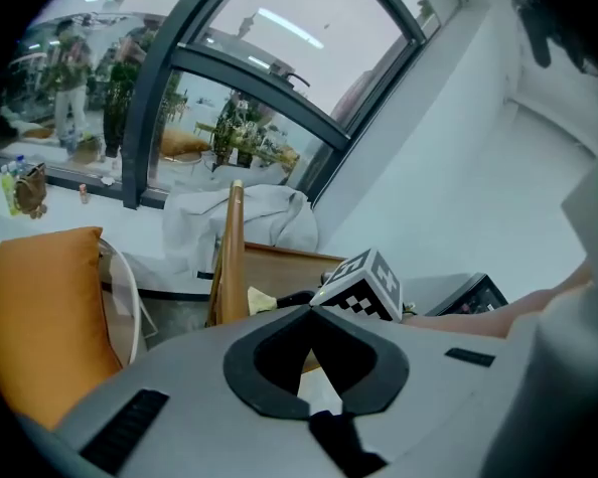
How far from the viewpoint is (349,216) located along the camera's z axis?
67.2 centimetres

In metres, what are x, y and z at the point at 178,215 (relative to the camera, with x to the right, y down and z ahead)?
(-0.509, -0.093, 0.549)

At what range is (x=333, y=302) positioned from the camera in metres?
0.133

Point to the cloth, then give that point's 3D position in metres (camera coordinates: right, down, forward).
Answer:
(261, 301), at (-0.058, 0.096, 0.222)

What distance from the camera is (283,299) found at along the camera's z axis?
0.238m

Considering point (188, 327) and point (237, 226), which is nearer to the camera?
point (237, 226)

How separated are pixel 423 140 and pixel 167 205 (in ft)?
3.853

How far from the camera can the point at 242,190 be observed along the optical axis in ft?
0.897

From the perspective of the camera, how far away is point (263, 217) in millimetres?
637

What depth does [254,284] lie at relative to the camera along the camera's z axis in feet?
1.027

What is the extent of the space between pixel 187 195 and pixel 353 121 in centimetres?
88.6

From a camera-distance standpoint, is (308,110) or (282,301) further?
(308,110)

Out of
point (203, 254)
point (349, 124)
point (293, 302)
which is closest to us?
point (293, 302)

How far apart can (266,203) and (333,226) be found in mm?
349

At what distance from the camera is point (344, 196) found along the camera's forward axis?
711mm

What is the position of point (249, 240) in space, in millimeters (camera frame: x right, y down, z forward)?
(-201, 5, 601)

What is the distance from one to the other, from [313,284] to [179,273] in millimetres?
530

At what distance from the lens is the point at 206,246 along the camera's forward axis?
52.4 cm
